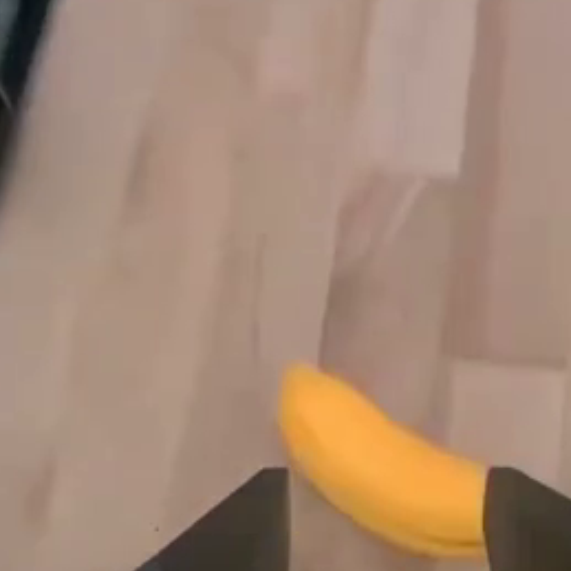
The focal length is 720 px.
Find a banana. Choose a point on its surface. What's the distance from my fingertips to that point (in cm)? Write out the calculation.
Where the fingertips would meet: at (398, 489), depth ≈ 10.9 cm
Banana: at (411, 488), depth ≈ 22.1 cm
Forward = object depth - fingertip depth = 22.1 - 10.9 = 11.2 cm
Right of the fingertips ≈ 1.5 cm
Down from the fingertips ≈ 1.9 cm
Distance = sqrt(forward^2 + right^2 + down^2) = sqrt(11.2^2 + 1.5^2 + 1.9^2) = 11.5 cm
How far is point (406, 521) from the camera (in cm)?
22.1
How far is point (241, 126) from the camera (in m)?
0.305
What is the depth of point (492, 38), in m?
0.310
